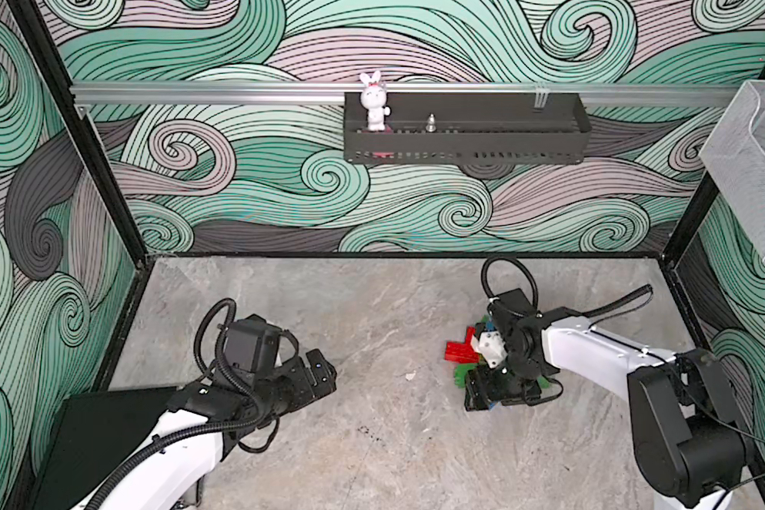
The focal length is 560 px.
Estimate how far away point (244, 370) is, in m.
0.645
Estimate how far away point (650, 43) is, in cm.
92.3
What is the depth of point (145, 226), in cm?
121.5
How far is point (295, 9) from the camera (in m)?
0.881
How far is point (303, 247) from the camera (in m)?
1.254
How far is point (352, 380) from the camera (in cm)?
103.3
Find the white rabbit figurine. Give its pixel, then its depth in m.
(373, 97), 0.907 m
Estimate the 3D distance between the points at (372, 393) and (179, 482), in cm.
53.0
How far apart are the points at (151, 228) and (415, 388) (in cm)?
68.0
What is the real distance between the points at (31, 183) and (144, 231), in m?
0.331
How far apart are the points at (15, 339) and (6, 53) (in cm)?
43.4
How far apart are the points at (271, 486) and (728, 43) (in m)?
1.044
